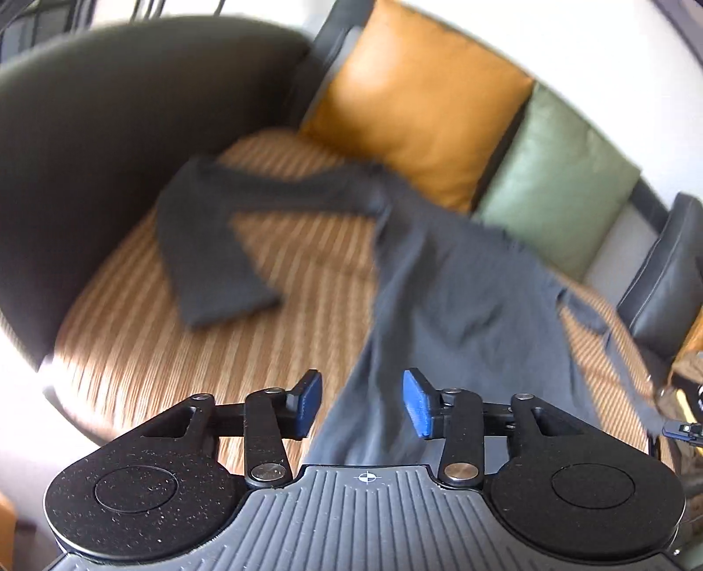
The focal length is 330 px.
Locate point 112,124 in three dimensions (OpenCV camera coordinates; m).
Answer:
(-0.221, -0.152, 0.197)

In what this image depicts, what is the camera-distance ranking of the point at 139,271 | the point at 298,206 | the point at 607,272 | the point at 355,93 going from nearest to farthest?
the point at 139,271
the point at 298,206
the point at 355,93
the point at 607,272

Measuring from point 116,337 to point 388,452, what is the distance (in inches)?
8.56

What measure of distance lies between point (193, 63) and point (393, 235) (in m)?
0.346

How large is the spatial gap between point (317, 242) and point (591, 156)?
66.9 centimetres

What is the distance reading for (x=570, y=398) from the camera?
1.271 ft

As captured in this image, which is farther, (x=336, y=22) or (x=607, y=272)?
(x=607, y=272)

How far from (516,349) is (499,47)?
0.770m

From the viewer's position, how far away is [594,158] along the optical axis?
0.581 metres

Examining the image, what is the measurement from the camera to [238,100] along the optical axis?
431 millimetres

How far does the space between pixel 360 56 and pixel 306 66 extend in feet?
0.475

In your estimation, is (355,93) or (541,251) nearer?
(355,93)

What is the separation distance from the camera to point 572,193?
62.7cm

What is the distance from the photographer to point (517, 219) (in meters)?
0.684

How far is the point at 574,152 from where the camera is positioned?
1.913 ft

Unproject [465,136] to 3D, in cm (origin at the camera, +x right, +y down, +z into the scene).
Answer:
(19.8, -31.3, 57.6)

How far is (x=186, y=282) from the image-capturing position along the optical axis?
9.54 inches

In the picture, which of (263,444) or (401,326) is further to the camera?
(401,326)

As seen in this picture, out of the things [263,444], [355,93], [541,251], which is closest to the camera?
[263,444]

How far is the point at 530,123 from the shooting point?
0.602 meters

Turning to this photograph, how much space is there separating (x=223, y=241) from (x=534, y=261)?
60.8cm

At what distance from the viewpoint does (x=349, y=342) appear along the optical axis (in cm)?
27.9

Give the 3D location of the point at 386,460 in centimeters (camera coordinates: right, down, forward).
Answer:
(1.6, 11.8, 22.2)
